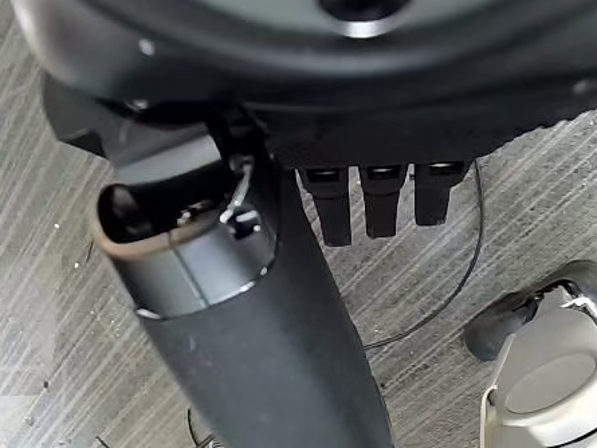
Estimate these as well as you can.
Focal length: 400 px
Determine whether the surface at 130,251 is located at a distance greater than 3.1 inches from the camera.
no
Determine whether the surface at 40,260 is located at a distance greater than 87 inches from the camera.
no
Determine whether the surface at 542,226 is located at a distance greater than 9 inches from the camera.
yes
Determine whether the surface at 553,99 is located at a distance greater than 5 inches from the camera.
no
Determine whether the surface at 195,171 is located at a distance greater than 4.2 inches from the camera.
no
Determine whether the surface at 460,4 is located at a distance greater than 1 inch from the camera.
yes
